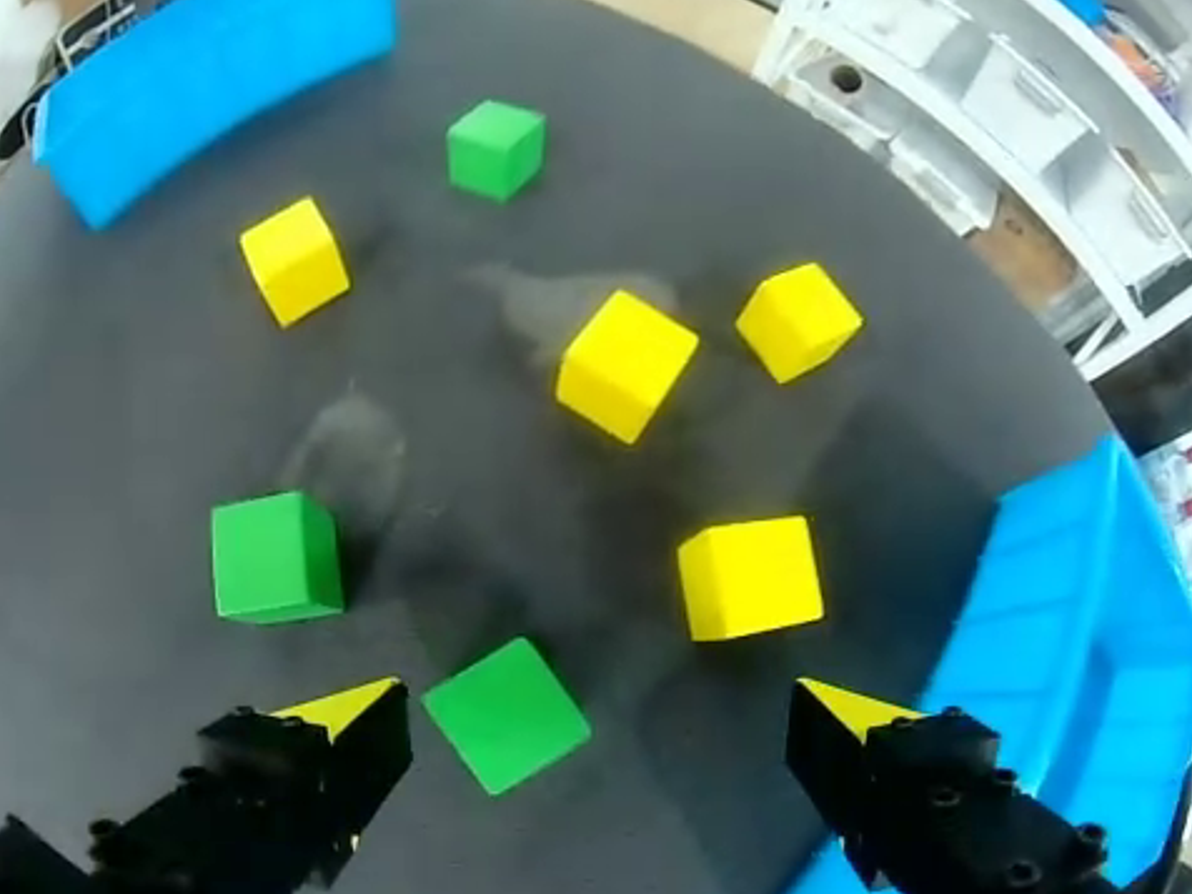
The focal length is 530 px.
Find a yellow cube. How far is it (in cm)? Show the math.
Pixel: (750, 579)
Endpoints: (739, 521), (758, 634)
Size in the image = √((758 − 739)² + (634 − 521)²) = 115 px
True size ≈ 3.0 cm
Depth = focal length × true size ÷ size in the image = 530 × 3.0 ÷ 115 = 13.8 cm
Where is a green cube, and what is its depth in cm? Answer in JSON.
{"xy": [507, 709], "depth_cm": 11.4}
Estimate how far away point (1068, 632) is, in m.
0.114
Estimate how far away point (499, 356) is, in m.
0.170
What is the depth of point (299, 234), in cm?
13.9
